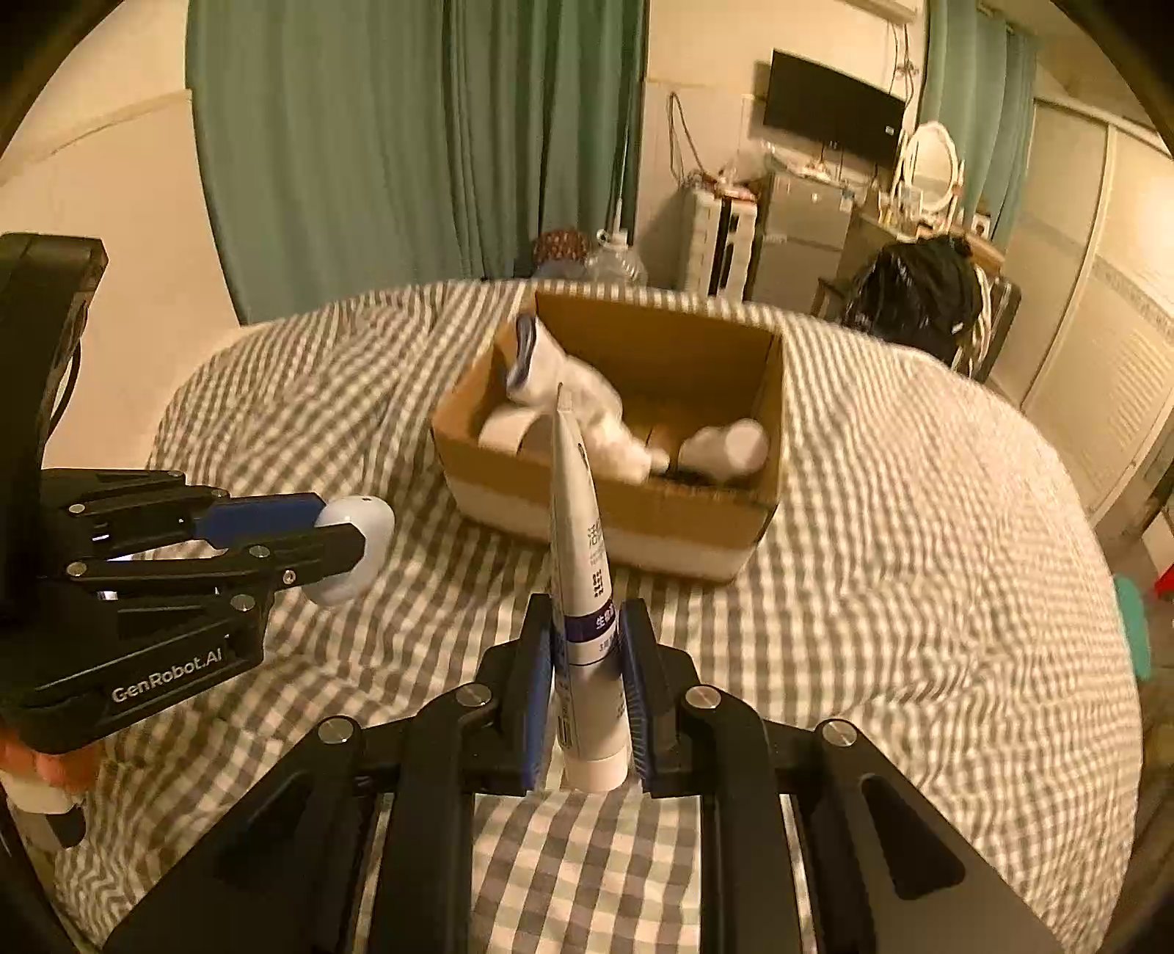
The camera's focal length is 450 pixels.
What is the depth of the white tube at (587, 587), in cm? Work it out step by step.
Physical size ≈ 1.4 cm
Opposite edges: (552, 591), (612, 585)
Apparent size = sqrt((612 - 552)^2 + (591 - 585)^2) = 60 px
Depth = focal length * physical size / apparent size = 450 * 1.4 / 60 = 10.5 cm
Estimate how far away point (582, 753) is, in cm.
11.3
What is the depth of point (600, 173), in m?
1.853
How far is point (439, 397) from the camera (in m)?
0.400
